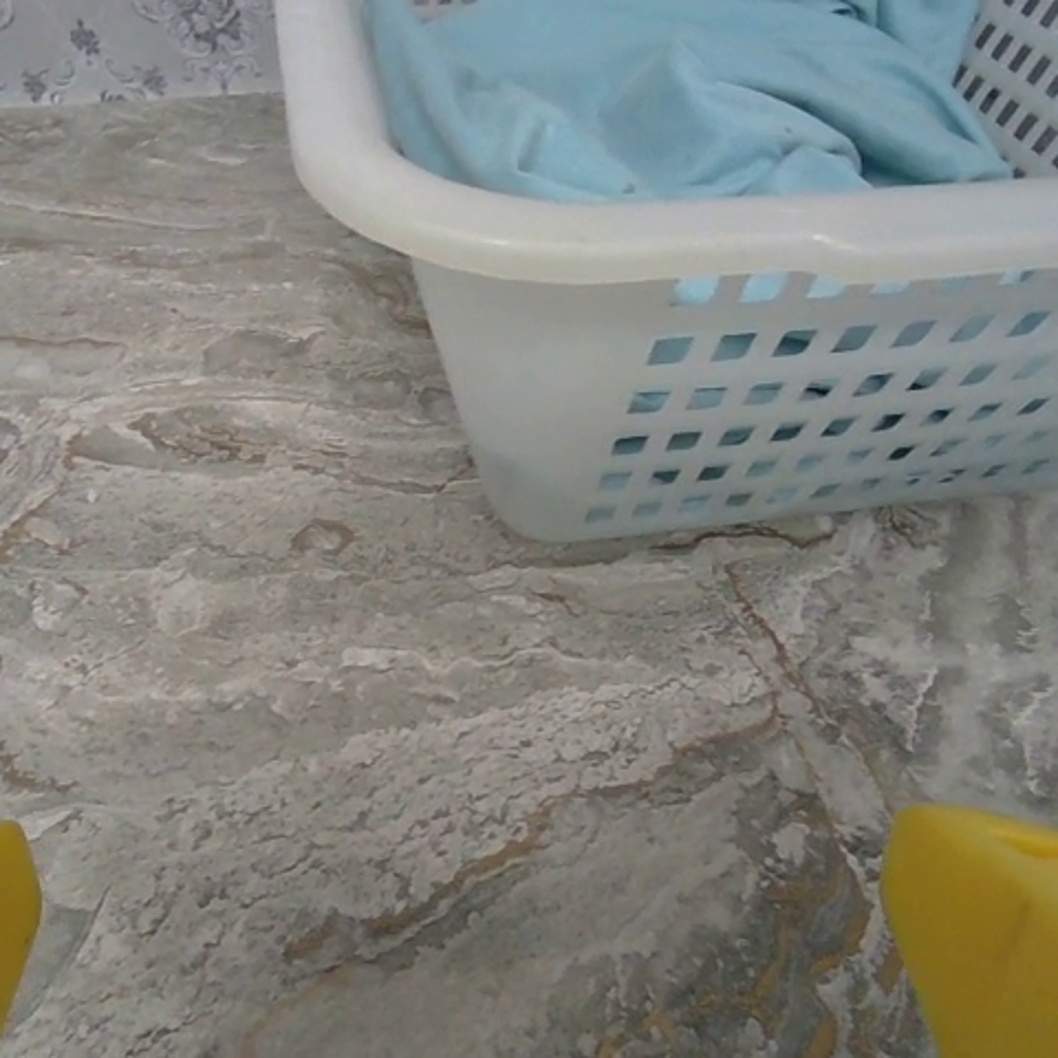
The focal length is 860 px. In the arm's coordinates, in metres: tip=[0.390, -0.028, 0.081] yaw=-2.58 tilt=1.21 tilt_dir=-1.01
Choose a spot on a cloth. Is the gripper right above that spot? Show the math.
Cloth: at (708, 109)
Where the gripper would land: (456, 1019)
Error right in the picture ≈ 0.070 m
Error up in the picture ≈ 0.199 m
Picture right, in the arm's axes = (cos(yaw), sin(yaw)) = (cos(-2.58), sin(-2.58)) = (-0.846, -0.533)
Picture up, in the arm's axes = (-sin(yaw), cos(yaw)) = (0.533, -0.846)
Move = error right × picture right + error up × picture up = 0.070 × (-0.846, -0.533) + 0.199 × (0.533, -0.846) = (0.047, -0.206) m
Goal = tip + move = (0.390, -0.028) + (0.047, -0.206) = (0.437, -0.234) m
Distance to move = √(0.047² + (-0.206)²) = 0.211 m
Lined up (within 0.02 m)? 0.211 ≥ 0.02, so no
